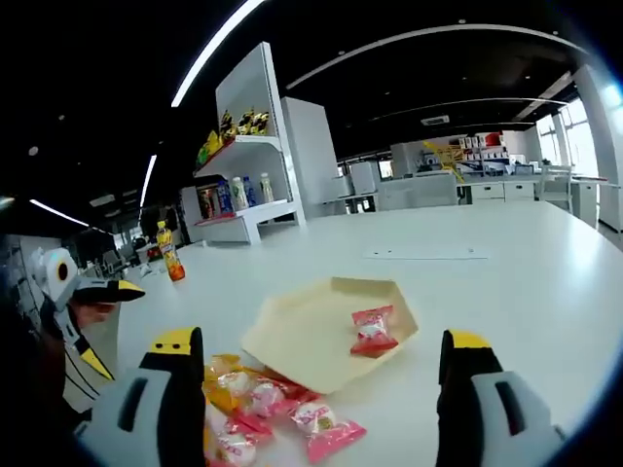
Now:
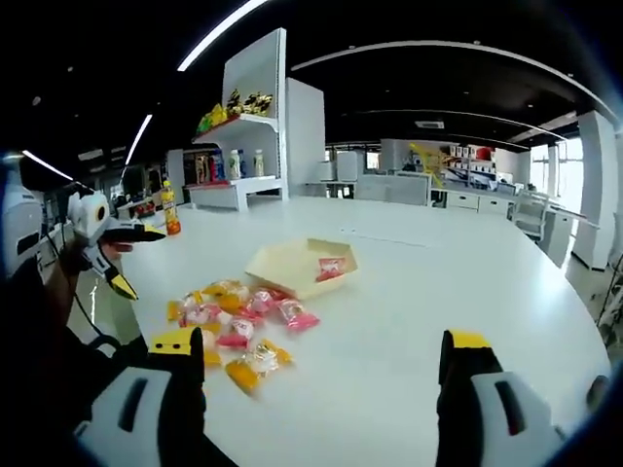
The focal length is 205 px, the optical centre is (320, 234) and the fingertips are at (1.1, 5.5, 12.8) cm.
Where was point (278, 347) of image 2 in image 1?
out of view
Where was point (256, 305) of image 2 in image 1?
[258, 408]
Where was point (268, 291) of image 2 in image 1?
[276, 384]
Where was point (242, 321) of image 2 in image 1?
[235, 441]
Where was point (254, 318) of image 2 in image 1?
[256, 431]
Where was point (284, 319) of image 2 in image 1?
[303, 435]
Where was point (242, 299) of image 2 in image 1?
[237, 396]
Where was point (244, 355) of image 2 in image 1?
out of view
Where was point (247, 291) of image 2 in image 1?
[245, 382]
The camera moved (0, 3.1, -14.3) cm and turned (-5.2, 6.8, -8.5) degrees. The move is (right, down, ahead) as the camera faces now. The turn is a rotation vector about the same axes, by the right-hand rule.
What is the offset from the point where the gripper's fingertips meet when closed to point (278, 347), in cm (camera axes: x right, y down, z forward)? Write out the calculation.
Same point in image 1: out of view, so can't triangulate
Estimated depth ~ 21.8 cm
Right of the camera ~ -5.1 cm
Down from the camera ~ 13.7 cm
Offset = (right, down, depth) - fingertips = (-5.1, 13.7, 21.8) - (1.1, 5.5, 12.8) = (-6.2, 8.2, 9.0) cm
Between the fingers? no
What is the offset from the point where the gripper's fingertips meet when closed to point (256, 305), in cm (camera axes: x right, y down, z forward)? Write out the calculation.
Same point in image 1: (258, 408)
Lens distortion: too large to triangulate
Estimated depth ~ 27.2 cm
Right of the camera ~ -9.2 cm
Down from the camera ~ 10.3 cm
Offset = (right, down, depth) - fingertips = (-9.2, 10.3, 27.2) - (1.1, 5.5, 12.8) = (-10.3, 4.8, 14.4) cm
Between the fingers? no
